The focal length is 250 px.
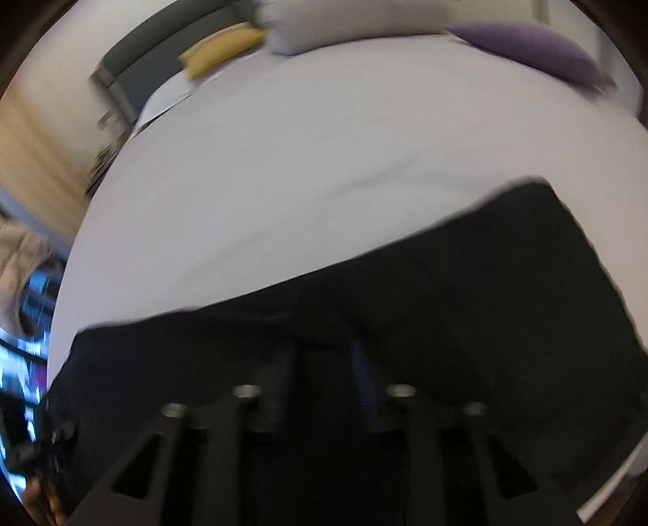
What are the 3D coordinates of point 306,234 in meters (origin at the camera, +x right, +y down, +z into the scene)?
(-0.013, -0.032, 0.181)

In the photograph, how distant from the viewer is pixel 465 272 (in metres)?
0.137

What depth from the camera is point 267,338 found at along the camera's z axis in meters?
0.149

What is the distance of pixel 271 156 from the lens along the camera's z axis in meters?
0.246

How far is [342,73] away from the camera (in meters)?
0.331

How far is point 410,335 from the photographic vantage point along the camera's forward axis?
0.128 m

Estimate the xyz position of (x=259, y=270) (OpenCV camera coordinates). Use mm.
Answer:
(-47, -5, 177)

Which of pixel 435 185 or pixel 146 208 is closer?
pixel 435 185

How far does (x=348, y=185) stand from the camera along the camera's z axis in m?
0.193

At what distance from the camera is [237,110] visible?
371 mm

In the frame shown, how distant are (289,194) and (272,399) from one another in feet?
0.568

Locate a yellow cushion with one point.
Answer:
(223, 49)

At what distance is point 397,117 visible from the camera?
8.80 inches

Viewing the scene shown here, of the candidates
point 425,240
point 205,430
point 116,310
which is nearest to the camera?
point 205,430

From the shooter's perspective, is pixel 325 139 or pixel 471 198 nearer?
pixel 471 198

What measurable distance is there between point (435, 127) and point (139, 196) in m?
0.463

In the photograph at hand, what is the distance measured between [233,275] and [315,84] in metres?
0.365

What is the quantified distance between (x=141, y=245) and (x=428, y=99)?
408 millimetres
